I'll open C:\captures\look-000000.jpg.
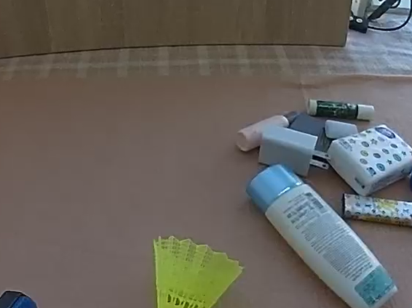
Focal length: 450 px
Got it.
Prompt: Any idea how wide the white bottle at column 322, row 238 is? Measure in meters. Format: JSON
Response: {"answer_m": 0.045}

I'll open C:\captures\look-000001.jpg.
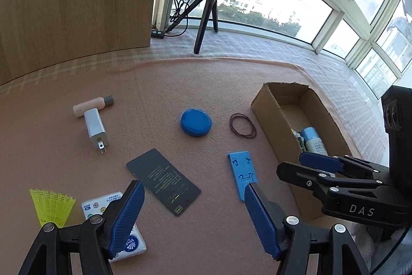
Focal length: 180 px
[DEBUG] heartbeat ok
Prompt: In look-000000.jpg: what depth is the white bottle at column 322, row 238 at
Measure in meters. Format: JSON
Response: {"answer_m": 0.325}

